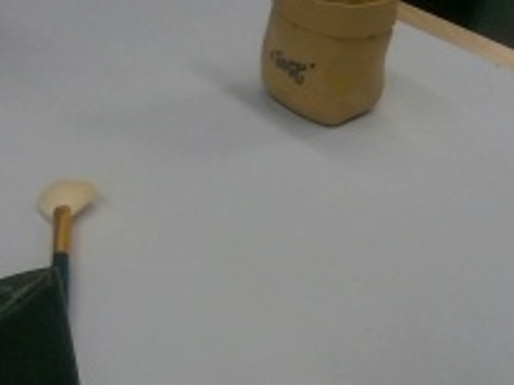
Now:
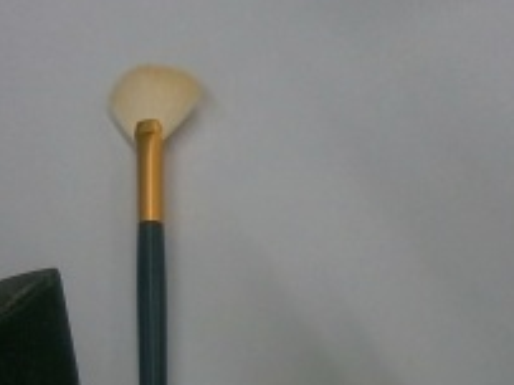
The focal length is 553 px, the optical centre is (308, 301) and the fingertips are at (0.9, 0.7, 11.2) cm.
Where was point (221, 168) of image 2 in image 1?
[110, 232]
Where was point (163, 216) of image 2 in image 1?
[69, 258]
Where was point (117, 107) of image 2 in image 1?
[41, 201]
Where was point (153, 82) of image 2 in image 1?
[67, 186]
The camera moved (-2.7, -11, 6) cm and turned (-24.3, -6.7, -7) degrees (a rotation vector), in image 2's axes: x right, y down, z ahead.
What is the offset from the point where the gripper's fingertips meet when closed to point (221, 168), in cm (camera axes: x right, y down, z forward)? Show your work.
Match in image 1: (110, 232)
Lens distortion: small
With the camera's turn undone = (110, 232) rotated by (24.3, 6.7, 7) degrees = (181, -53)
Parallax in y = -53 - 168 = -221 px
Pixels from centre = -53 - 301 = -354 px
Depth = (focal length * move down - pixels from centre * move ahead) / parallax = (553 * (-11) - (-354) * 6) / (-221) = (-6083 - (-2124)) / (-221) = -3959 / (-221) = 17.9 cm
Right of the camera = (x - centre x) * depth / focal length = (221 - 308) * 17.9 / 553 = -2.8 cm
Down from the camera = (y - centre y) * depth / focal length = (168 - 301) * 17.9 / 553 = -4.3 cm
Offset = (right, down, depth) - fingertips = (-2.8, -4.3, 17.9) - (0.9, 0.7, 11.2) = (-3.7, -5.0, 6.7) cm
Between the fingers? no
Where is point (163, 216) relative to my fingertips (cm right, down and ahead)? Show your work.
Match in image 1: (69, 258)
Lens distortion: small
With the camera's turn undone = (69, 258) rotated by (24.3, 6.7, 7) degrees = (138, -24)
Parallax in y = -24 - 216 = -240 px
Pixels from centre = -24 - 301 = -325 px
Depth = (focal length * move down - pixels from centre * move ahead) / parallax = (553 * (-11) - (-325) * 6) / (-240) = (-6083 - (-1950)) / (-240) = -4133 / (-240) = 17.2 cm
Right of the camera = (x - centre x) * depth / focal length = (163 - 308) * 17.2 / 553 = -4.5 cm
Down from the camera = (y - centre y) * depth / focal length = (216 - 301) * 17.2 / 553 = -2.6 cm
Offset = (right, down, depth) - fingertips = (-4.5, -2.6, 17.2) - (0.9, 0.7, 11.2) = (-5.4, -3.3, 6.0) cm
Between the fingers? no
